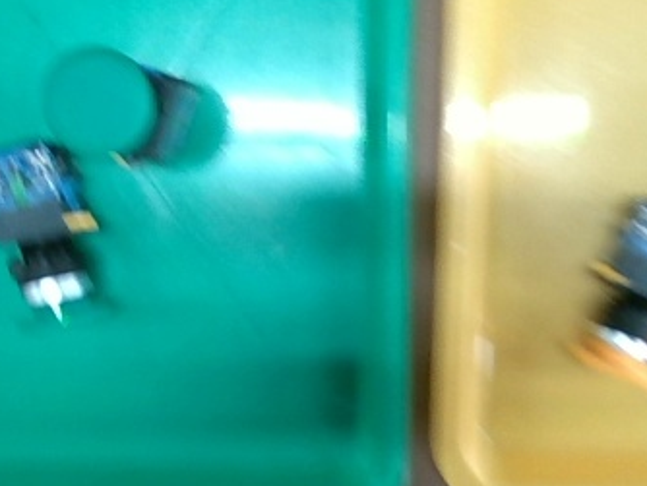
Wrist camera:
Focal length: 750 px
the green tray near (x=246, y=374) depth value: 352 mm
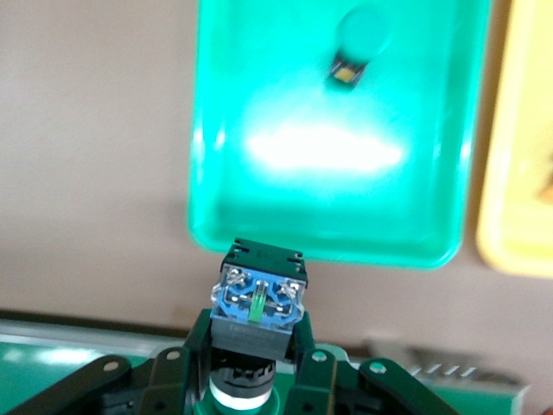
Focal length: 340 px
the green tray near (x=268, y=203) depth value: 332 mm
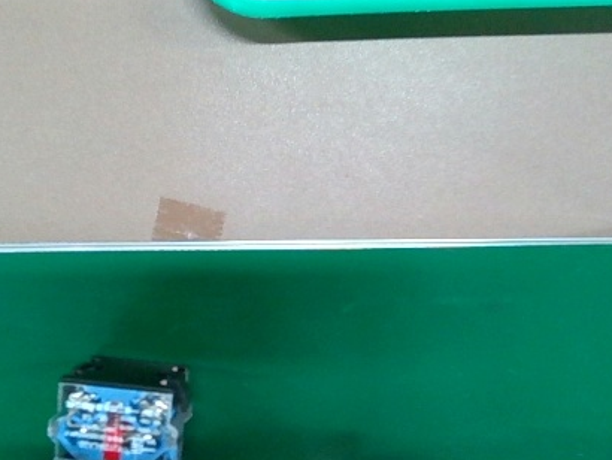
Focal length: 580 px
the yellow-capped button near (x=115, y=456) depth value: 151 mm
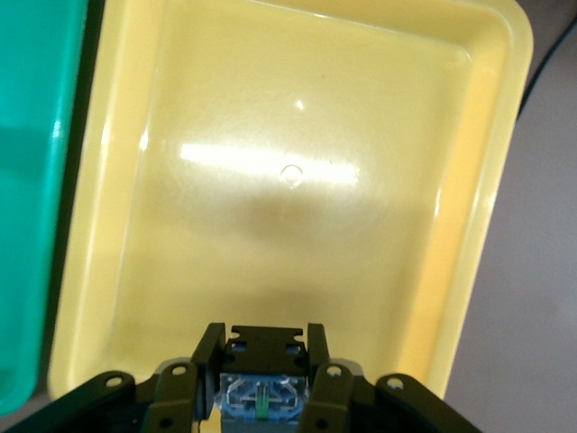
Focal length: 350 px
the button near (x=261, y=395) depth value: 135 mm
